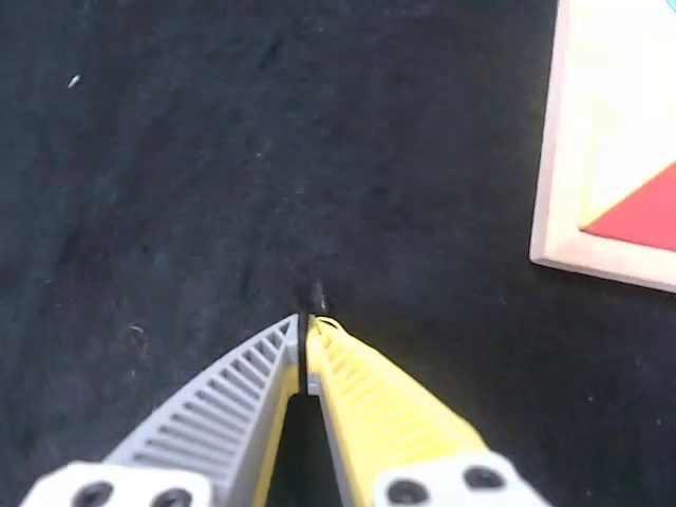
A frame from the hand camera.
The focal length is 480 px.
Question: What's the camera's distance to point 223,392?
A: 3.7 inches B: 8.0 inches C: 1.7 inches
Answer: A

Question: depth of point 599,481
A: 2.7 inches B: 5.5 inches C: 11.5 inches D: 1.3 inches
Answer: B

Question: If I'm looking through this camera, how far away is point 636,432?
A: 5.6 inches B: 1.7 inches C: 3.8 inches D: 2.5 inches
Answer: A

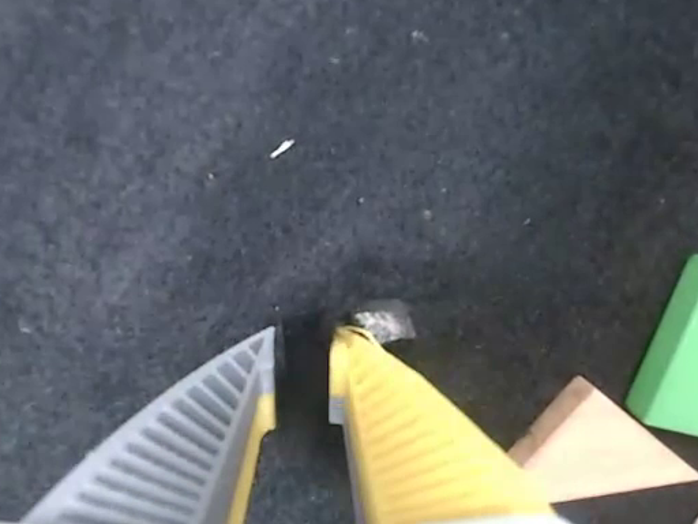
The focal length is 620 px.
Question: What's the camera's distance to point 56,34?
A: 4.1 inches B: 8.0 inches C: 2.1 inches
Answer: A

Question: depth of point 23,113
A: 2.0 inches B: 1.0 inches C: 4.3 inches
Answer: C

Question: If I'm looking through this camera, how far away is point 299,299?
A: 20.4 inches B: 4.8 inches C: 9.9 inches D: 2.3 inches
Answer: B

